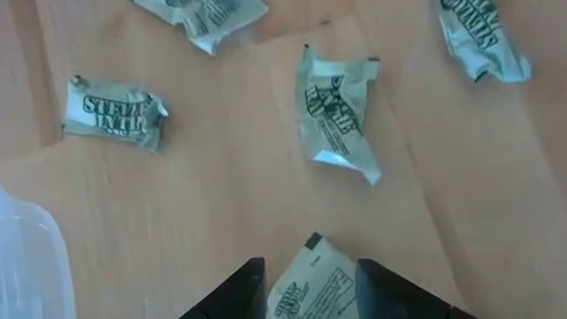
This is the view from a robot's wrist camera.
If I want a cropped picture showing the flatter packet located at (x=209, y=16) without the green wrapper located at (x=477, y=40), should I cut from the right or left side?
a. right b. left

a. right

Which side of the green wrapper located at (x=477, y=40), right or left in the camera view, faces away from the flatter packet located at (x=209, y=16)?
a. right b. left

a. right

